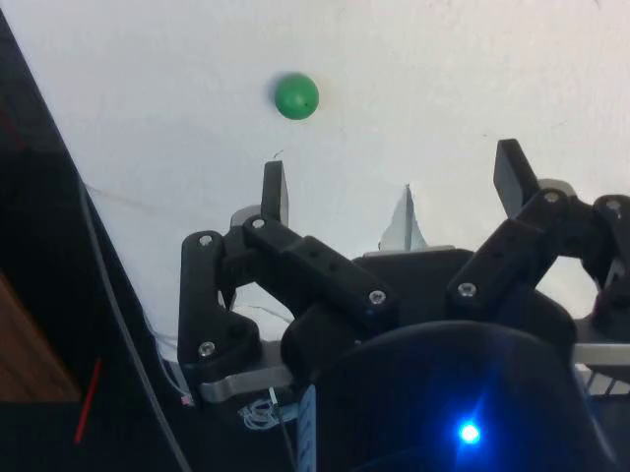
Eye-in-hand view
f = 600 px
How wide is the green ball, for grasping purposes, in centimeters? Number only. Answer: 4.2
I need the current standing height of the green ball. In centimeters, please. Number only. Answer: 3.8
